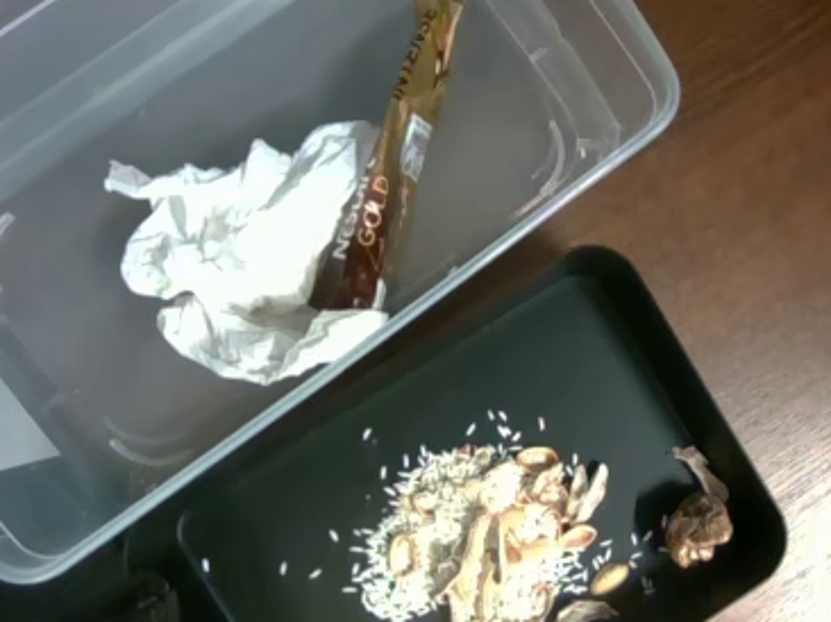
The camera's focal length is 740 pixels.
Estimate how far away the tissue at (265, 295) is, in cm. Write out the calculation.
Physical span ≈ 9.3 cm
Opposite edges: (241, 163), (280, 378)
Span in the image = sqrt((280 - 241)^2 + (378 - 163)^2) = 219 px
Distance from the camera = focal length * physical span / span in the image = 740 * 9.3 / 219 = 31.4 cm
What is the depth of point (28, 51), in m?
0.304
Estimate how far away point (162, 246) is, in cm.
33.0
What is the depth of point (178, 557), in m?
0.366
